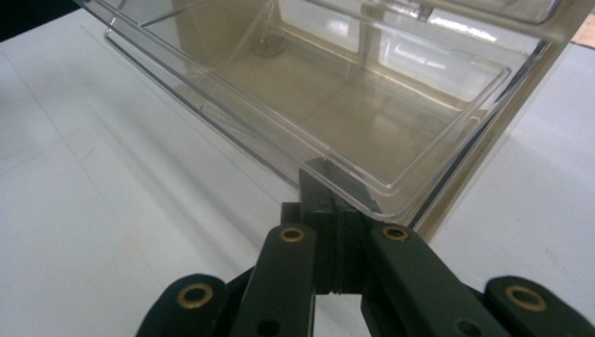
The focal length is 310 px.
Query: What's the depth of the point at (145, 100) in this frame? Round it.
Result: ~0.30 metres
Query: Tell me the distance between the camera and the point at (559, 271). Round it.
Result: ~0.17 metres
Query: What's the camera's distance to the point at (316, 82)? Round it.
Result: ~0.29 metres
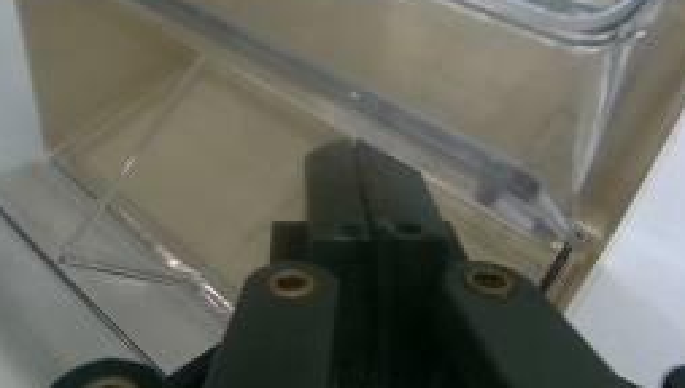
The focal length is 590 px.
Query: What's the depth of the point at (618, 335) in this frame? Round it.
Result: ~0.25 metres
Query: Tell me the distance between the camera and the point at (182, 357). Round it.
Result: ~0.25 metres
Query: What's the camera's distance to the point at (20, 340)? Round it.
Result: ~0.25 metres
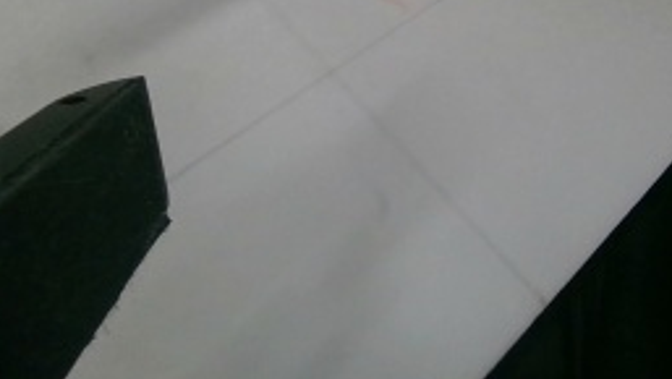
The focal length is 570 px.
Query: What's the depth of the point at (273, 108) in this frame? Round it.
Result: ~0.19 metres
Query: Tell me the distance between the camera and the point at (529, 61). Round it.
Result: ~0.21 metres
Query: What's the camera's distance to the point at (432, 92)? Round it.
Result: ~0.20 metres
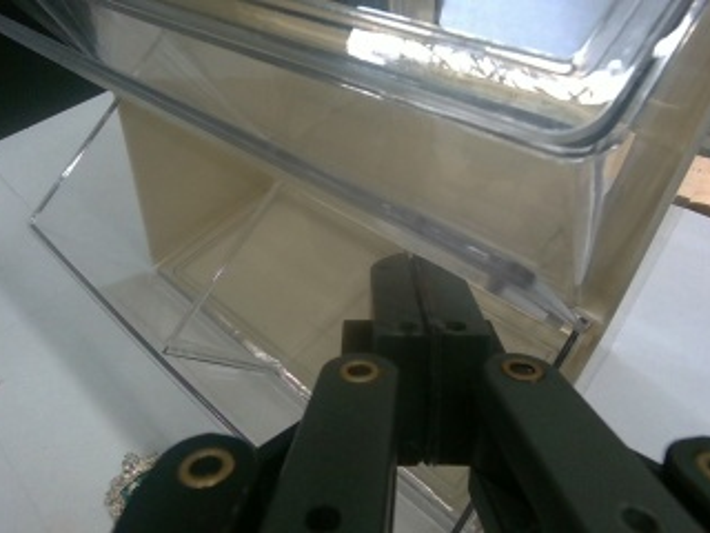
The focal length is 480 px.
Query: What's the depth of the point at (118, 189) in this frame? Round it.
Result: ~0.40 metres
Query: Tell me the distance between the camera and the point at (595, 391). Round it.
Result: ~0.24 metres
Query: What's the camera's distance to the point at (225, 200)? Round it.
Result: ~0.35 metres
